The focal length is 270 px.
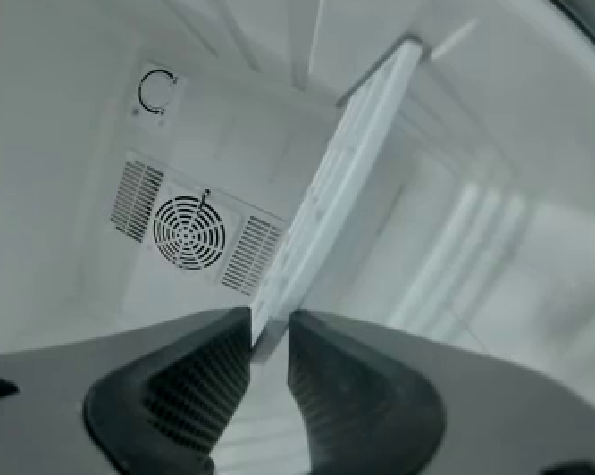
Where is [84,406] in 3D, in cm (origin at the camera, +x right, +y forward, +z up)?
(-4.3, 4.5, -3.9)

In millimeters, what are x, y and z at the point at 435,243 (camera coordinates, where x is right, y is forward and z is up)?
(143, 274, -10)

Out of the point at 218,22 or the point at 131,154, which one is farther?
the point at 131,154

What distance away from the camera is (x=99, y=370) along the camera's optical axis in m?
0.058

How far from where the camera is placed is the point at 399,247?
0.280m

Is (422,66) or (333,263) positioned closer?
(422,66)

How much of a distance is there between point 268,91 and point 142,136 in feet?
0.465

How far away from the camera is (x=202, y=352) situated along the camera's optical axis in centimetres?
8.4

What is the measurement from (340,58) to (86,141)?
259 mm

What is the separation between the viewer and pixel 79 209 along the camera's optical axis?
0.254m

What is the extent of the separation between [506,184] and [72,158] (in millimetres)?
393

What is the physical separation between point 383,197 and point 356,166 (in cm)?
17.3

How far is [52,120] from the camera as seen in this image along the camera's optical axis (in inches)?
6.34

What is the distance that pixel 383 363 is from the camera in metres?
0.076

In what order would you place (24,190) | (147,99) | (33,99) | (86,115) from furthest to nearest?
(147,99), (86,115), (24,190), (33,99)

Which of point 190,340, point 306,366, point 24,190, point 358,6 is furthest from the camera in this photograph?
point 24,190

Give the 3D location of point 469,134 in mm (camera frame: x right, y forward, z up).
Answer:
(103, 140, 56)

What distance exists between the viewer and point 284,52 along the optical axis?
128 mm

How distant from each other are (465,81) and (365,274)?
221 millimetres

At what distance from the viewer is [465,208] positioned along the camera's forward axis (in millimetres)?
250

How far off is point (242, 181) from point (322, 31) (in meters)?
0.185

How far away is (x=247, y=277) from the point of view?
29.6cm

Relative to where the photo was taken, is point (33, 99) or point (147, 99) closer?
point (33, 99)
